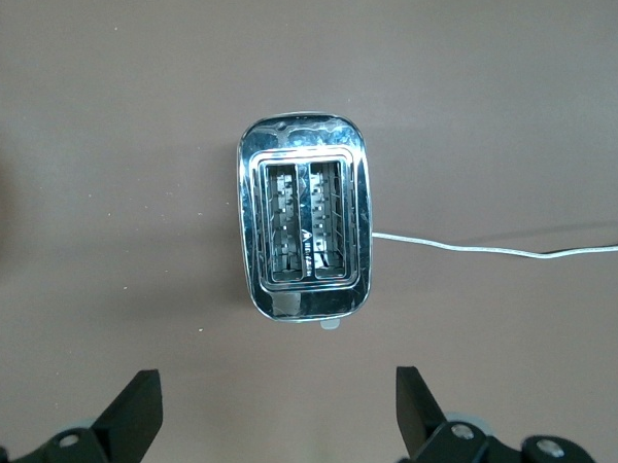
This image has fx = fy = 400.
Operator: Please report the distance between the lens and the chrome toaster near (303, 229). Tell me briefly.
Robot: The chrome toaster near (303, 229) sits 47.1 centimeters from the camera.
Operator: camera to point (389, 254) distance pls
Tell me briefly.
Robot: The camera is separated from point (389, 254) by 66.2 centimeters.
Operator: the camera and point (141, 334) more than 88 centimeters apart? Reply YES or NO.
Robot: NO
Operator: dist the chrome toaster near (303, 229) to point (368, 432)? Tell me briefly.
Robot: Going straight from the chrome toaster near (303, 229) to point (368, 432) covers 44.5 centimeters.
Operator: Is point (368, 432) more distant from the camera than 100 centimeters? Reply YES or NO.
Robot: NO
